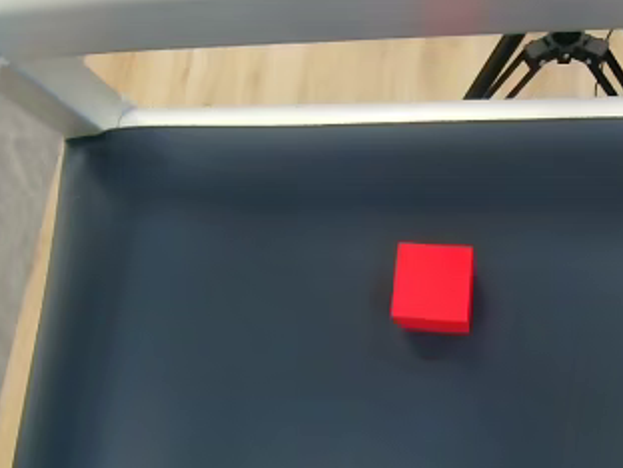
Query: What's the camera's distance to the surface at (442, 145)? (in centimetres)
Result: That's 20.5 cm.
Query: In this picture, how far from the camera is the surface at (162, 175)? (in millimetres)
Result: 241 mm.
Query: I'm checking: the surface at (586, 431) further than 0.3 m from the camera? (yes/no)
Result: No.
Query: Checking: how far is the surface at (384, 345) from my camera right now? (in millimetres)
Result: Roughly 195 mm.
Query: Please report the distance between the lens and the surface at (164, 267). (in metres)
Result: About 0.232 m.
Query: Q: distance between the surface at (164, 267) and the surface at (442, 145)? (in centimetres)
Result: My estimate is 13.0 cm.
